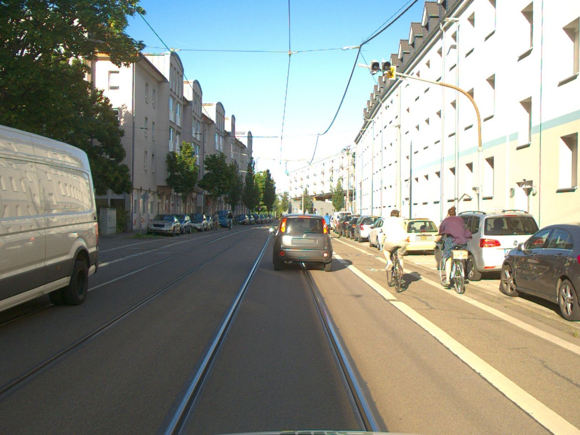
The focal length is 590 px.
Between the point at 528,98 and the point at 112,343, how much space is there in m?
17.4

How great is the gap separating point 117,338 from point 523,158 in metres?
16.7

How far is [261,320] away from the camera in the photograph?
848 centimetres

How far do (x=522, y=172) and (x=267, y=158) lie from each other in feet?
145

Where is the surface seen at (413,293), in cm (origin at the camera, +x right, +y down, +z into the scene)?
(256, 150, 1212)

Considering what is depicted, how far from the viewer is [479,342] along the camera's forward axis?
7463 mm

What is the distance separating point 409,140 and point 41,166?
107 ft

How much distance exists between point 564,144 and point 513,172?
3.70m

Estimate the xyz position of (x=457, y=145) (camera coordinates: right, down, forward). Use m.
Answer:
(7.73, -3.18, 26.92)

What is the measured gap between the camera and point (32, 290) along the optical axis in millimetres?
7724

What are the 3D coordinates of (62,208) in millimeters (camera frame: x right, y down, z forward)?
(-3494, -124, 9022)

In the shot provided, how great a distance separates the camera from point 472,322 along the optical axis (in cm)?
893

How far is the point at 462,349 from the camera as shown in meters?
7.07

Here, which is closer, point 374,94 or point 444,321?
point 444,321

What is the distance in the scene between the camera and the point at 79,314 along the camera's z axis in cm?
899

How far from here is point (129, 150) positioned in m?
44.7

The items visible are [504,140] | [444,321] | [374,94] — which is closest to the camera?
[444,321]

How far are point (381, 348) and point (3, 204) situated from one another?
4797 mm

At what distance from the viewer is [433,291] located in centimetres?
1241

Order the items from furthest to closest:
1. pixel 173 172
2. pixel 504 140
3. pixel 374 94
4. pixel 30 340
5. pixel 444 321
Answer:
1. pixel 374 94
2. pixel 173 172
3. pixel 504 140
4. pixel 444 321
5. pixel 30 340

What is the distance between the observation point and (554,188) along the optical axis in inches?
696

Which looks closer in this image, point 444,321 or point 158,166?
point 444,321

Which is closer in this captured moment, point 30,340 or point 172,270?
point 30,340
